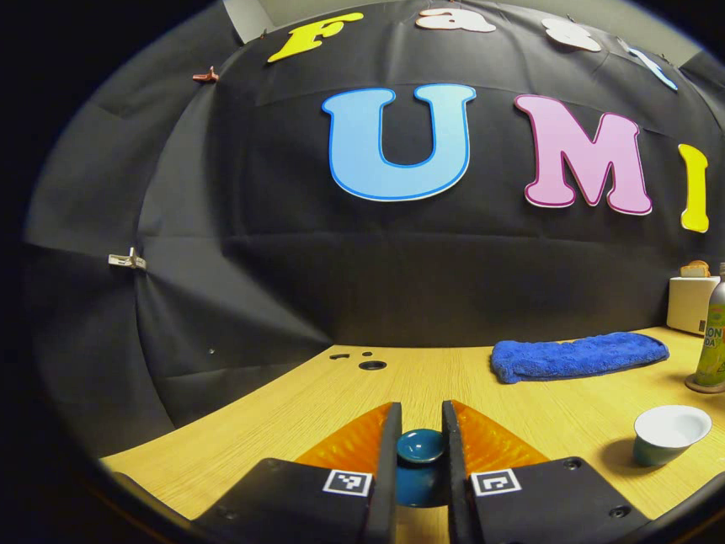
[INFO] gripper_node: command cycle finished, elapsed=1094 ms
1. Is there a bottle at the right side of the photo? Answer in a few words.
Yes, there is a bottle.
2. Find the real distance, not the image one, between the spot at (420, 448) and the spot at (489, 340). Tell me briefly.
About 52.0 centimetres apart.
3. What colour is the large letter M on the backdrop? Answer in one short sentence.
The letter M is pink.
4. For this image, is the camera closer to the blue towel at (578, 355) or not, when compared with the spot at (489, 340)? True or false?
true
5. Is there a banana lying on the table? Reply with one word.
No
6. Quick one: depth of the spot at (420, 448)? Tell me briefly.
Estimated at 9.6 centimetres.
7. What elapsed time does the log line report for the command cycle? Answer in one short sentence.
The reported elapsed time is 1094 ms.
